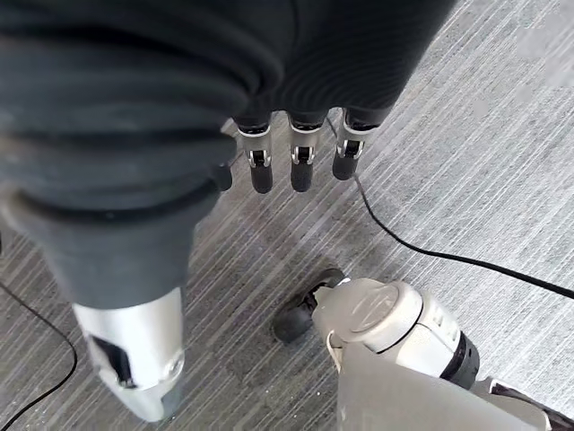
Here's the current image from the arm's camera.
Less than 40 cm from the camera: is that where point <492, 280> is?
no
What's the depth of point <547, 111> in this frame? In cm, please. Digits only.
56.2
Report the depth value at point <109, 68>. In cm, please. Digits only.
3.7
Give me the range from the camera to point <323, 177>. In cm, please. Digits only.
59.1
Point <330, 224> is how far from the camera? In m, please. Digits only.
0.594
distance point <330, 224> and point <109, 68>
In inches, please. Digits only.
22.6
